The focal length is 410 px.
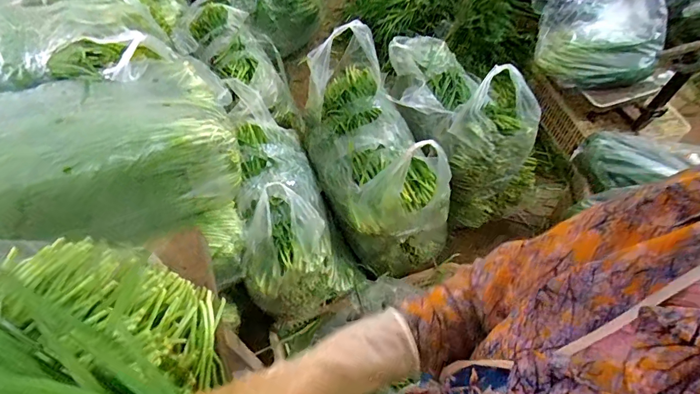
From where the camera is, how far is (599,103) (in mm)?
1450

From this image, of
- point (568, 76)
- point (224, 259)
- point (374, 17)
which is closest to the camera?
point (224, 259)

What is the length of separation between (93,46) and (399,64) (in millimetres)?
917

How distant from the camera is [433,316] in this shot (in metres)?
0.369

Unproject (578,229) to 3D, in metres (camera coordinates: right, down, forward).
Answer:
(0.173, 0.025, 0.308)

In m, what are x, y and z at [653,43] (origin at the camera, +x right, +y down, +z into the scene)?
(1.033, -0.522, 1.387)

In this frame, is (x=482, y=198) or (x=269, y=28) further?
(x=269, y=28)

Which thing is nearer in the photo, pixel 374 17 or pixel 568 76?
pixel 568 76

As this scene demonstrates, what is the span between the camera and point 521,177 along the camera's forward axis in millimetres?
1321

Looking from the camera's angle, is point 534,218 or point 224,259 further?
point 534,218

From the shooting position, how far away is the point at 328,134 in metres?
1.245

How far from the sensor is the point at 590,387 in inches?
9.06

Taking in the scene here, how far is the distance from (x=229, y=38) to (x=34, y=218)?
35.33 inches

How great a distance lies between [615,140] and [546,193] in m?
0.364

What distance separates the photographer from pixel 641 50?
1387mm

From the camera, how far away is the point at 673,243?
0.737 feet

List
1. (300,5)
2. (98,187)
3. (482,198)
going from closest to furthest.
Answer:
(98,187) < (482,198) < (300,5)

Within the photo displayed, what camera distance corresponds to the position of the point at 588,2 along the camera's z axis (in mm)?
1400

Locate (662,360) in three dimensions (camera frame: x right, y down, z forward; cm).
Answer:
(15.7, 8.2, 20.4)

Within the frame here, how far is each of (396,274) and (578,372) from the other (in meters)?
1.048

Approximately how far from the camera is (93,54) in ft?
2.995

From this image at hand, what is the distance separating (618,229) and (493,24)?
1.360m

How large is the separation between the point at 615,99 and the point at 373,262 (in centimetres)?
103.7
